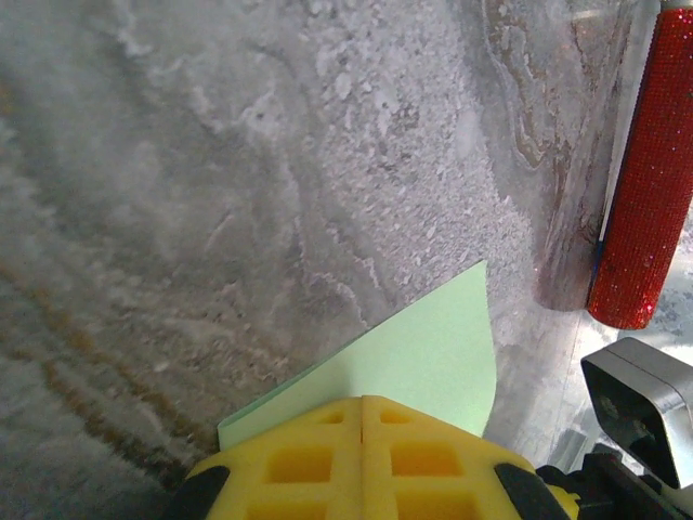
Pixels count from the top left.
distance from the spot at pixel <522, 20> to the green sheet at <433, 347> (mm)? Use a full sentence. The distance from the spot at pixel <522, 20> to the green sheet at <433, 347> is 94 millimeters.
Distance from the spot at pixel <648, 37> to the spot at pixel <624, 372> (mm)? Use a full sentence. As the crow flies, the spot at pixel <624, 372> to the spot at pixel <648, 37> is 203 millimeters.
What is the direct line distance between the spot at pixel <433, 330> and the spot at pixel <405, 473> (mm)? Use a full sentence. The real-world distance between the spot at pixel <433, 330> and the spot at pixel <405, 473> is approximately 52 millimeters.
Judging by depth only, is the spot at pixel <80, 460> nearer to the viewer than the spot at pixel <522, 20>? yes
what depth is the spot at pixel <225, 402> at
[mm] Use a full sentence. Seen from the camera, the spot at pixel <225, 402> lies at a depth of 68 millimeters.
Please identify which of the green sheet at <433, 347> and the spot at pixel <405, 473> is nearest the camera. Use a full sentence. The nearer to the camera, of the green sheet at <433, 347> and the spot at pixel <405, 473>, is the spot at pixel <405, 473>.
